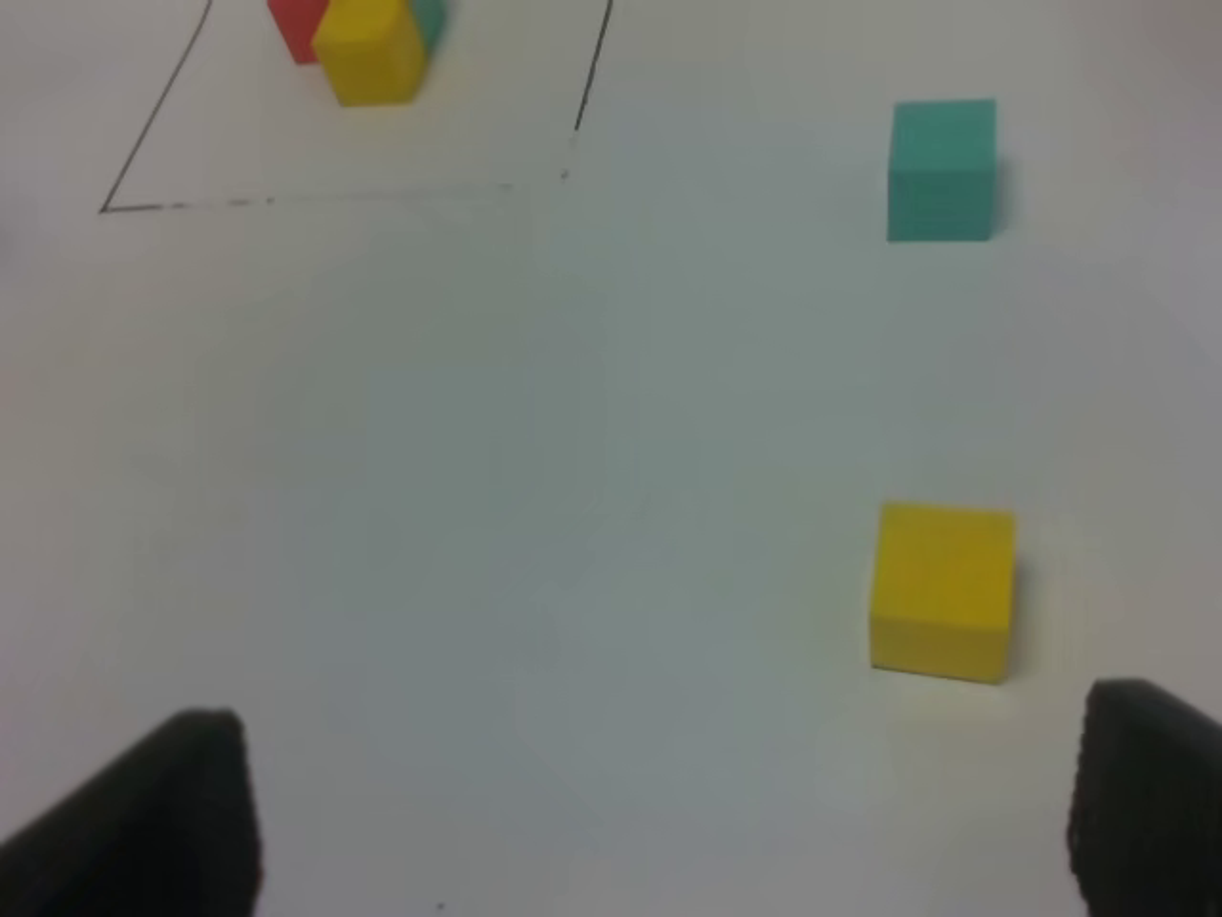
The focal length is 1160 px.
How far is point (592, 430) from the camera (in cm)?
46.0
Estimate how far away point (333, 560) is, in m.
0.444
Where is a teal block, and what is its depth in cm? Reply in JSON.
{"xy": [940, 170], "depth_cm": 45.0}
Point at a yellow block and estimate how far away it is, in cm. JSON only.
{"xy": [946, 591], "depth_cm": 35.1}
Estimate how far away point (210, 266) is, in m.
0.564
